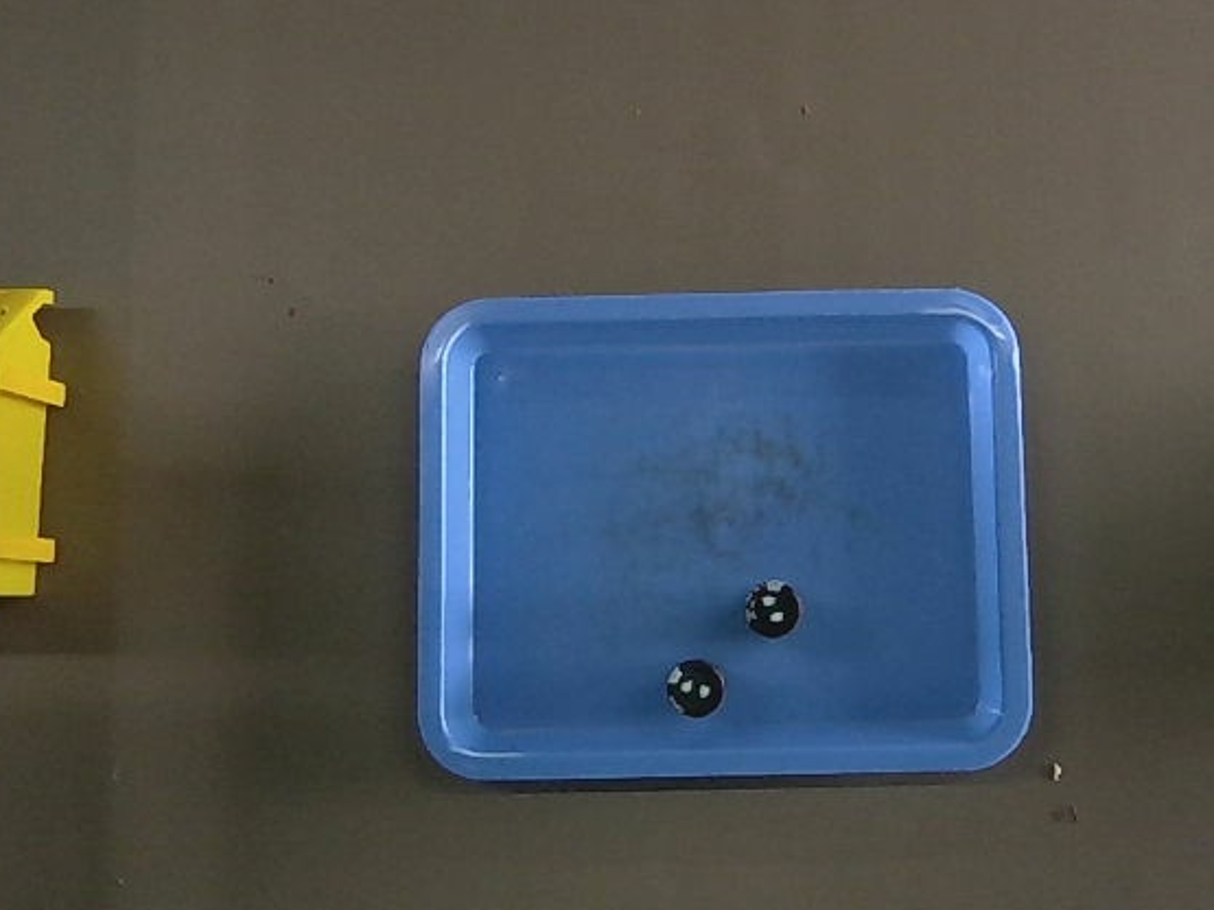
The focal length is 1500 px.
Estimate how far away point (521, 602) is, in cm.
84.4
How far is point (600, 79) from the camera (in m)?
0.882
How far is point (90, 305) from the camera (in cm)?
85.9
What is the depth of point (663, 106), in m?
0.881
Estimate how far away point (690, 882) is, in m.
0.829
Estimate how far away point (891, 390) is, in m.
0.857
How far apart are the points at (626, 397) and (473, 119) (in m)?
0.190
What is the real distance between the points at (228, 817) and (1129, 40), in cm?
68.2
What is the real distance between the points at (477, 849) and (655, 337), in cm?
30.4
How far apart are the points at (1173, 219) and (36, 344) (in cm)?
64.8
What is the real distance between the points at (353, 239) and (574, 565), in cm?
23.1
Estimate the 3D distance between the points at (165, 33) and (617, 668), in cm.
45.8
